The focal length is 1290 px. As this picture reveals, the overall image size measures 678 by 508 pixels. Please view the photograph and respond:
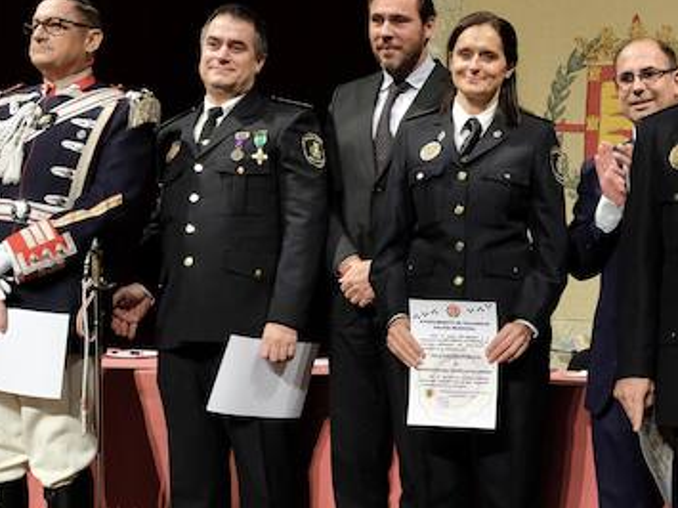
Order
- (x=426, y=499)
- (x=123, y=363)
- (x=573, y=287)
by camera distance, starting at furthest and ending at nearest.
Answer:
(x=573, y=287)
(x=123, y=363)
(x=426, y=499)

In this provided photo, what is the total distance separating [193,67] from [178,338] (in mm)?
2903

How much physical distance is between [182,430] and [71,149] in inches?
30.5

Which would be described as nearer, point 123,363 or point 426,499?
point 426,499

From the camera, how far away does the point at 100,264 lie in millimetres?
3309

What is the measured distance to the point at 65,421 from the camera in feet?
10.8

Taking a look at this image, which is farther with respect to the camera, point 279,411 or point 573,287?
point 573,287

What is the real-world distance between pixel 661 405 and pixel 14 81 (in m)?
4.42

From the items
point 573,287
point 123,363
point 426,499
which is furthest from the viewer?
point 573,287

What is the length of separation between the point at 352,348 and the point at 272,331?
0.22 metres

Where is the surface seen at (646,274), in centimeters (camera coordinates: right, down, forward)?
(65, 4, 268)

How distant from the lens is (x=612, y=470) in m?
3.10

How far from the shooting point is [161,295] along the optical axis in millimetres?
3516

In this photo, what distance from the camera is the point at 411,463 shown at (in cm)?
319

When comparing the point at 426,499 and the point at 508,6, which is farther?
the point at 508,6

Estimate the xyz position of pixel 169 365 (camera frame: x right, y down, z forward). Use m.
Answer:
(-0.43, 0.29, 3.45)

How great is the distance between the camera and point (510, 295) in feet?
9.85

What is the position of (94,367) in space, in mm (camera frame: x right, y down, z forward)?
(-596, 279, 3303)

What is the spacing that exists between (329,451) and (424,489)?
528mm

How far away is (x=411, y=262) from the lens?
312cm

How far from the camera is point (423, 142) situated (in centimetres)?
315

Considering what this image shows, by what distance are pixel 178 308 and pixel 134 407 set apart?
1.98ft

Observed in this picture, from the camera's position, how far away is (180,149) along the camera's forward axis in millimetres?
3493
